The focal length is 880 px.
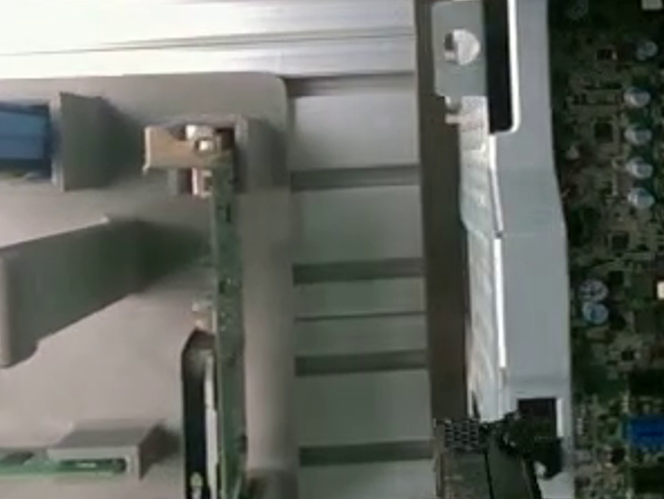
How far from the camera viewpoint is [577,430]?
362 millimetres

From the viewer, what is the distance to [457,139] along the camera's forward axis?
1.151 ft

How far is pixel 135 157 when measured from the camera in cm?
38.1

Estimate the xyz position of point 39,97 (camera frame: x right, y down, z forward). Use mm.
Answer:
(-120, -64, 378)

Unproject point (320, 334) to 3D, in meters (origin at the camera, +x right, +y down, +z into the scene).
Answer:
(-0.004, 0.036, 0.387)

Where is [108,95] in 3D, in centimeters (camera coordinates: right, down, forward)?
(-9.3, -6.5, 37.9)

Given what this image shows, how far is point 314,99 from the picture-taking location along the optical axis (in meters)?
0.377

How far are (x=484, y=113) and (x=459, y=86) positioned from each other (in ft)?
0.035

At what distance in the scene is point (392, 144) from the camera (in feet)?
1.231

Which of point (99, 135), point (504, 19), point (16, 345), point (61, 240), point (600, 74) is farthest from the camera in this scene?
point (99, 135)

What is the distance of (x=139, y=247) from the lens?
38.3 cm

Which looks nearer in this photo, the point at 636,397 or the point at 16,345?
the point at 16,345

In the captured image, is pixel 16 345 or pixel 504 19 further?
pixel 16 345

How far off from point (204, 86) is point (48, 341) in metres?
0.126

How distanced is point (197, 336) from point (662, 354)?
0.186 metres

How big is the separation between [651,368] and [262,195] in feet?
0.583

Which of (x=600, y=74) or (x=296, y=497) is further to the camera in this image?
(x=296, y=497)

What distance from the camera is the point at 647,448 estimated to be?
35.9cm

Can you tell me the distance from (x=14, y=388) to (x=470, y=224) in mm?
213

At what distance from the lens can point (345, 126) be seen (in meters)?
0.377

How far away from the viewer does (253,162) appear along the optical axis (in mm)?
344

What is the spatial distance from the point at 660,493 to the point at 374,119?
198mm

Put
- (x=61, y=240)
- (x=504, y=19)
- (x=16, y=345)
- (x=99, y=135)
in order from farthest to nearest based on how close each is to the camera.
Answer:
(x=99, y=135) > (x=61, y=240) > (x=16, y=345) > (x=504, y=19)
